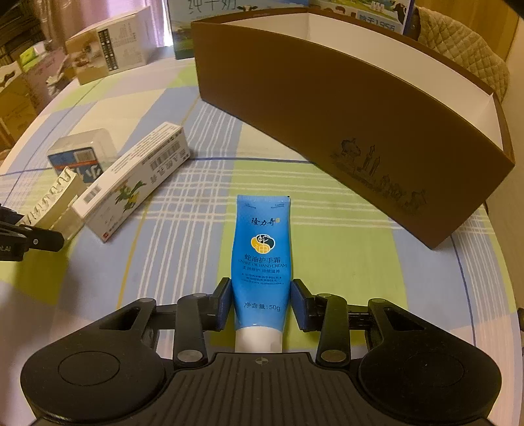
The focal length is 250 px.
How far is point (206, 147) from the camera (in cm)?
25.3
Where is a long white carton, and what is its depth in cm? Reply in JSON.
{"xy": [122, 187], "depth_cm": 18.5}
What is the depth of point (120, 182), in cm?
18.0
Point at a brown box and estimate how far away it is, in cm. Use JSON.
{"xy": [406, 127], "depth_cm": 13.9}
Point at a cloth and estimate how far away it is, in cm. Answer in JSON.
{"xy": [172, 250], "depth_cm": 18.8}
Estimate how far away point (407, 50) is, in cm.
24.9
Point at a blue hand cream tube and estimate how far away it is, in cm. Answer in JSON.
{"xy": [261, 259], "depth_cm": 15.1}
